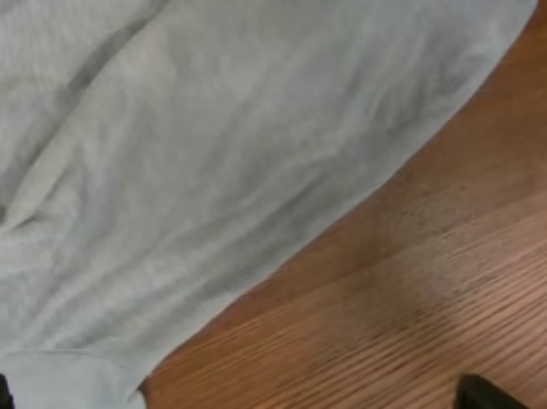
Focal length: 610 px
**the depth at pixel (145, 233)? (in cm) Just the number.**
27

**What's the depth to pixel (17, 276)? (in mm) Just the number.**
247

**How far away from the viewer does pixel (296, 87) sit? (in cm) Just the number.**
29

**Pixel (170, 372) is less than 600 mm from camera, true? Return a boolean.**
True

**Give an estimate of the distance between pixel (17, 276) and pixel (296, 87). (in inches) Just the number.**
6

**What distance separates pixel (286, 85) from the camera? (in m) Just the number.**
0.29

